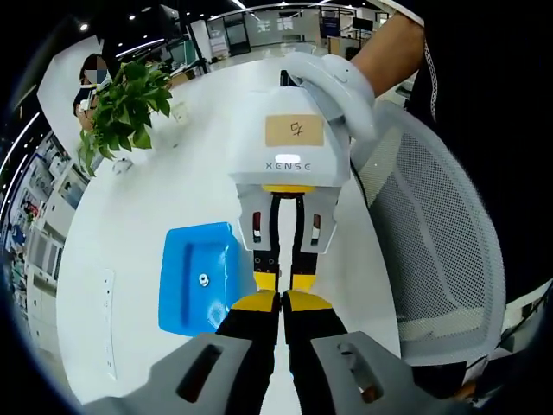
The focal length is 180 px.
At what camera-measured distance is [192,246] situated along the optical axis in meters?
0.300

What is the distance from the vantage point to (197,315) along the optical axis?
232mm

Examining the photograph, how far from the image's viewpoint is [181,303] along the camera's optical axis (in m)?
0.241

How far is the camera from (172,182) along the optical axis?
1.343 ft

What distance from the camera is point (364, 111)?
0.226 ft

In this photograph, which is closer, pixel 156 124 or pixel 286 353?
pixel 286 353

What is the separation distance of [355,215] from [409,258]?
12.6 cm

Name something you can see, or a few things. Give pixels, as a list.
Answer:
- mesh office chair [432, 243]

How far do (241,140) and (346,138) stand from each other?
57 millimetres

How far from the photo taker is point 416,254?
23.3 cm

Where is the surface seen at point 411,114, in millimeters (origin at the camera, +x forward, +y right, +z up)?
(221, 224, 160)

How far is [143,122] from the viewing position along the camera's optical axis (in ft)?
1.222

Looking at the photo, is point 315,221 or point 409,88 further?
point 409,88

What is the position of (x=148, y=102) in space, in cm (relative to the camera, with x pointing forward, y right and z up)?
(35.4, -37.8, 30.3)

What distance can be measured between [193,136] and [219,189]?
11.60 inches

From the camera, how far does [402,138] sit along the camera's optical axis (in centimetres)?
25.8

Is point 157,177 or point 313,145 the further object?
point 157,177

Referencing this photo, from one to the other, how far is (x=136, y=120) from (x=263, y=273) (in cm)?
52.5
